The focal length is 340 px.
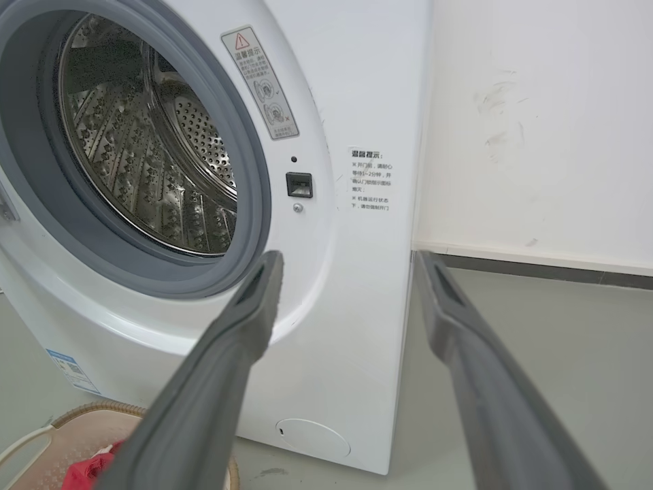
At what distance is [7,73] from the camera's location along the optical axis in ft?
1.122

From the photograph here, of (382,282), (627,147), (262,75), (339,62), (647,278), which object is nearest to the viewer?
(339,62)

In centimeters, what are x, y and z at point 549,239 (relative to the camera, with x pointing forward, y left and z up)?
(83.1, -57.8, 1.5)

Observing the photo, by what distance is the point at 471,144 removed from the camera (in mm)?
780

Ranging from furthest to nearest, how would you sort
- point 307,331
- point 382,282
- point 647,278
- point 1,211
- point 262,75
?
point 647,278, point 1,211, point 307,331, point 382,282, point 262,75

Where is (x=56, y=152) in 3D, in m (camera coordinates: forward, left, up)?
(0.449, 0.361, 0.124)

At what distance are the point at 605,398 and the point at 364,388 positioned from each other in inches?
21.23

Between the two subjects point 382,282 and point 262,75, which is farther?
point 382,282

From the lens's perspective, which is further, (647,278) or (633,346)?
(647,278)

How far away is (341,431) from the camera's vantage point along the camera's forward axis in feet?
1.528

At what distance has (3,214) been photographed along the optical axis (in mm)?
441

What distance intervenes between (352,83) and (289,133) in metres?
0.073

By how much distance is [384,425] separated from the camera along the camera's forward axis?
0.429 metres

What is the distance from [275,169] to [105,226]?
329 mm

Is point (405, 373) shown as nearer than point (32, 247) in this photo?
No

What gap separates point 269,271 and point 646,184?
3.160 feet

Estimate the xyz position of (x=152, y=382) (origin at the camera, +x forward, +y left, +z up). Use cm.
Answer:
(54.3, 27.9, -21.9)

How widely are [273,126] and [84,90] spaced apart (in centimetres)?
41.8

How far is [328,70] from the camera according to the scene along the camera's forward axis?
0.220 meters

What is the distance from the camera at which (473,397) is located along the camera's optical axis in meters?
0.069

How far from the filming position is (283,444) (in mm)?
540

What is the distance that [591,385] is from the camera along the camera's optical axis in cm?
61.8

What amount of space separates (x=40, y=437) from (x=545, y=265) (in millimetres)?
1084
